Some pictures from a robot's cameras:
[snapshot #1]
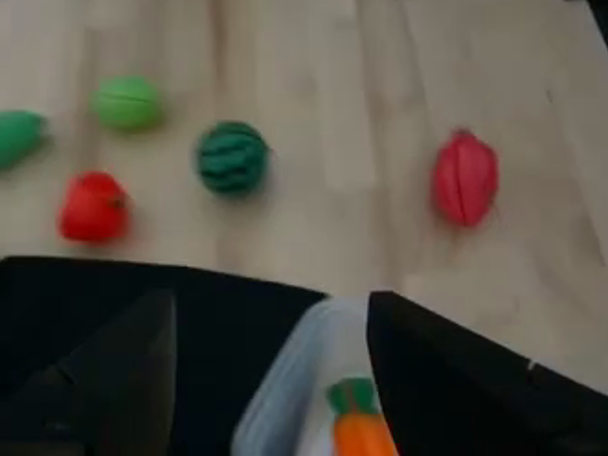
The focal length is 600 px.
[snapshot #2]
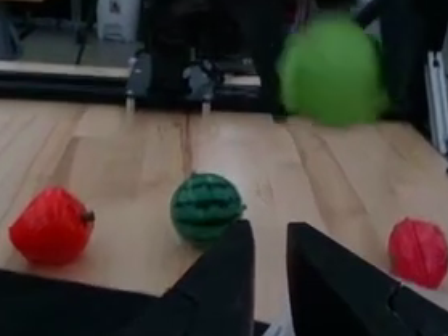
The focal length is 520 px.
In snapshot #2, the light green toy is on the right.
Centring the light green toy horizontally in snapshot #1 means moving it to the right.
